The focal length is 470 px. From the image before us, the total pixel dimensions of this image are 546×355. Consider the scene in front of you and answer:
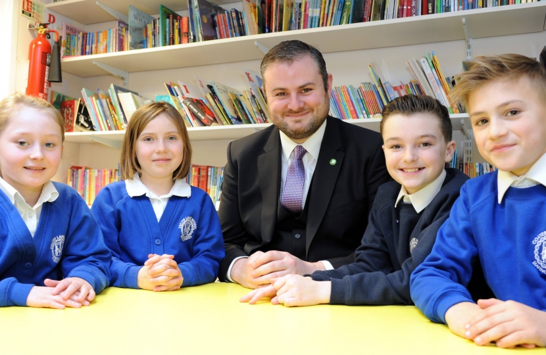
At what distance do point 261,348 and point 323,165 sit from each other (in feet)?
3.31

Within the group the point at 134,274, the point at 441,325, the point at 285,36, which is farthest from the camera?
the point at 285,36

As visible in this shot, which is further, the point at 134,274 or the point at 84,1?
the point at 84,1

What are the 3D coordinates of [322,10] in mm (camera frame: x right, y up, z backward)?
(272, 930, -2611)

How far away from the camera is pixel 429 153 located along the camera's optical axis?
4.51 feet

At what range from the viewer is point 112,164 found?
3439 millimetres

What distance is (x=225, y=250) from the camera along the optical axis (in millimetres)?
1735

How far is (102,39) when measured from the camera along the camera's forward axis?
10.8 feet

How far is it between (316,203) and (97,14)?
258cm

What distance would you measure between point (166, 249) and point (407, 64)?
171 centimetres

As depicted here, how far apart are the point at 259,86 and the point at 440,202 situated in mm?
1686

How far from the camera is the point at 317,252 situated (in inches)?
65.6

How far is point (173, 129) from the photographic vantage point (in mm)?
1720

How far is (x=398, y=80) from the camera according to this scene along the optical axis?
2.71m

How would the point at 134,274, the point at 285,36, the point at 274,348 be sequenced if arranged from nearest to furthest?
the point at 274,348 < the point at 134,274 < the point at 285,36

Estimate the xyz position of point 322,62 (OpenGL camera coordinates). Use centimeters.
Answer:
(19, 45, -184)

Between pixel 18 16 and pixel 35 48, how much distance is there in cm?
27

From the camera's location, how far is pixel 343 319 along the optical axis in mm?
1018

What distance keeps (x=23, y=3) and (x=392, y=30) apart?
2417 mm

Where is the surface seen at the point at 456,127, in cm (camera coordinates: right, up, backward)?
(99, 27, -255)

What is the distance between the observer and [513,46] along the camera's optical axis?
2.52 meters

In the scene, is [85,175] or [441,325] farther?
[85,175]

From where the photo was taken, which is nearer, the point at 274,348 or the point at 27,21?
the point at 274,348
